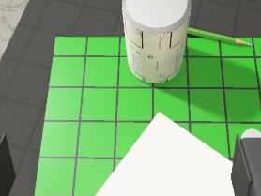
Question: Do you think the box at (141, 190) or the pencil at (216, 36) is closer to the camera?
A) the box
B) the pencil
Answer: A

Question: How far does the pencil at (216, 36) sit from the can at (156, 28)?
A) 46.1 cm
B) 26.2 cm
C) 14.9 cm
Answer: C

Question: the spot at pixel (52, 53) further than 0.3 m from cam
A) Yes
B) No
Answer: A

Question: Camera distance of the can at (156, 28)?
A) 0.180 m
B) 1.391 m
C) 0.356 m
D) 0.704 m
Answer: C

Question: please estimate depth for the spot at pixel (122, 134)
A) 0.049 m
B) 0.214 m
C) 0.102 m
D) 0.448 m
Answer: D

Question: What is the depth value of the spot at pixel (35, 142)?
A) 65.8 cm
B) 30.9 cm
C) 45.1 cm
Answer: C

